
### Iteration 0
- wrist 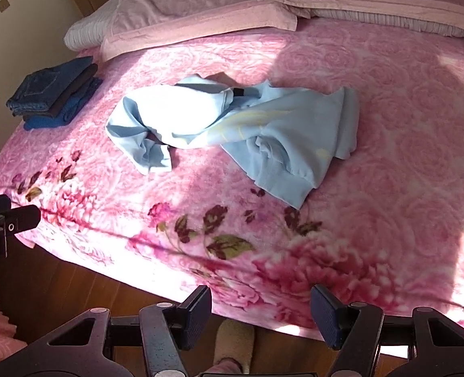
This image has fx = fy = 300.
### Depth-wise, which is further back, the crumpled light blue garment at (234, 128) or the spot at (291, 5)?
spot at (291, 5)

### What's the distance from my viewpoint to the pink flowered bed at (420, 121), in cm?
53.6


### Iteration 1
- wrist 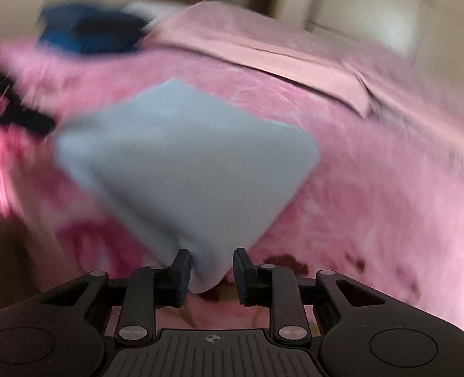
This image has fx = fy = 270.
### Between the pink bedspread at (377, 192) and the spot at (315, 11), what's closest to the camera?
pink bedspread at (377, 192)

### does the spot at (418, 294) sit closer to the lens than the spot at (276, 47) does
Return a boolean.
True

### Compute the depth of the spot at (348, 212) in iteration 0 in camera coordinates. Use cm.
47.1

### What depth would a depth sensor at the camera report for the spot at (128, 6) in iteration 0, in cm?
101.0

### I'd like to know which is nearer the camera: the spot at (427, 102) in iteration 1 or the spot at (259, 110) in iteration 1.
spot at (259, 110) in iteration 1

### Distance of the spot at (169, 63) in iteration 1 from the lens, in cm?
61.3

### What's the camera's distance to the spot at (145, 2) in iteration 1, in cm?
91.9

